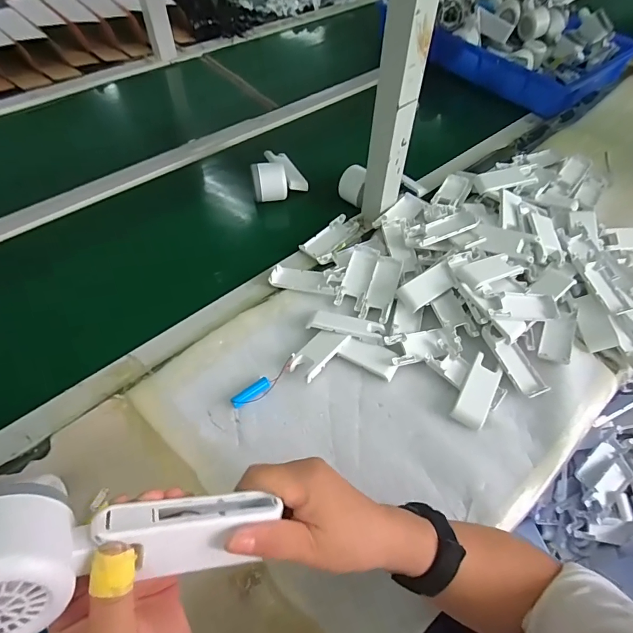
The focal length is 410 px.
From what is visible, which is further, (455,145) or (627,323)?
(455,145)

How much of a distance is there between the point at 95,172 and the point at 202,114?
0.280 meters

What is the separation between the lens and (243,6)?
108.1 centimetres

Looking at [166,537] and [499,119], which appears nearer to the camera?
[166,537]

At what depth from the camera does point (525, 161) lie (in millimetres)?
731

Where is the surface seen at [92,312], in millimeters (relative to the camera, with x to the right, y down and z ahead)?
(-453, -2, 852)

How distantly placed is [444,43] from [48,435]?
1040mm

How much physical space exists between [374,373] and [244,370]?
0.163 metres

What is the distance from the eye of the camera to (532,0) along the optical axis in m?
0.894

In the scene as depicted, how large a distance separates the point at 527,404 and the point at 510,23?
85.6cm

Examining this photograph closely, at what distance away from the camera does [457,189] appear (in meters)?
0.687

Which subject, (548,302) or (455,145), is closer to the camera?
(548,302)

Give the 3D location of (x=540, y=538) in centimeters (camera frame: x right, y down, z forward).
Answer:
(33.4, 33.2, 56.2)

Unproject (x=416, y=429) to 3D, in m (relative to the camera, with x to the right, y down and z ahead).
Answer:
(0.119, 0.136, 0.464)

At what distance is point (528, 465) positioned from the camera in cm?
43.9

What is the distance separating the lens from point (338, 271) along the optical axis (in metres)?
0.581

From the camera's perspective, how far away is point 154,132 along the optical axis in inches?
39.27

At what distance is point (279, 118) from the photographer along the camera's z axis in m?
0.855

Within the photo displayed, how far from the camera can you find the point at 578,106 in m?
0.890

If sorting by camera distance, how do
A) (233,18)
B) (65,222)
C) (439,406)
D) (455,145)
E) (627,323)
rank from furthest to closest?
(455,145), (233,18), (65,222), (627,323), (439,406)

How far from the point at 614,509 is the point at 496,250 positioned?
16.04 inches

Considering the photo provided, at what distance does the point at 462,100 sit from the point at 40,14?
0.980m

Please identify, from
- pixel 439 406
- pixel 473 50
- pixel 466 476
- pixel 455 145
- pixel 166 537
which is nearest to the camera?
pixel 166 537
